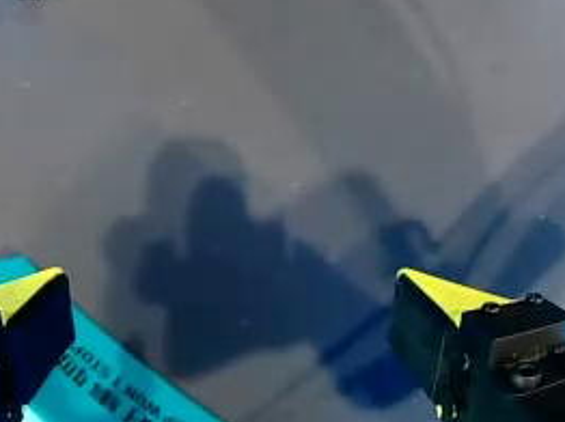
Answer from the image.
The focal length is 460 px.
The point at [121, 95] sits 31.2 centimeters from the camera.
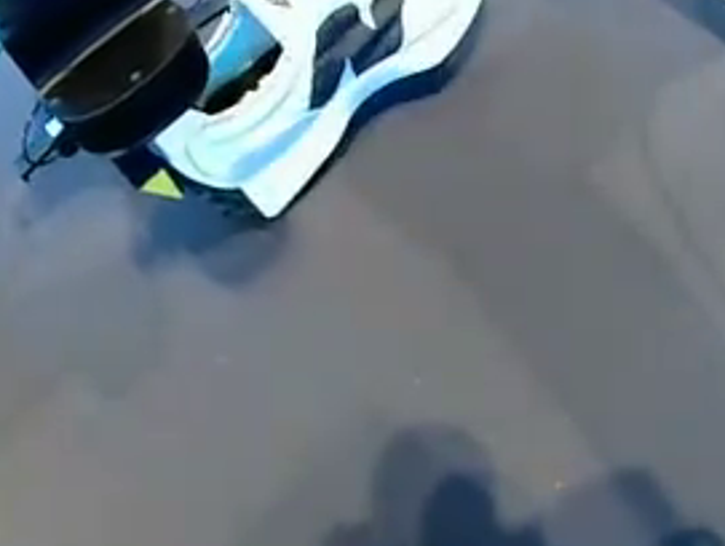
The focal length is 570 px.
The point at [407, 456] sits 31.0 centimeters from the camera.
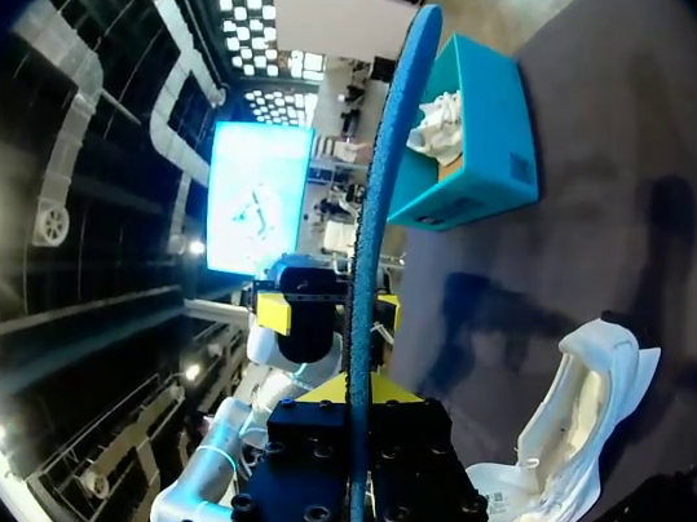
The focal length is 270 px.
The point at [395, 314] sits 22.9 centimeters from the camera.
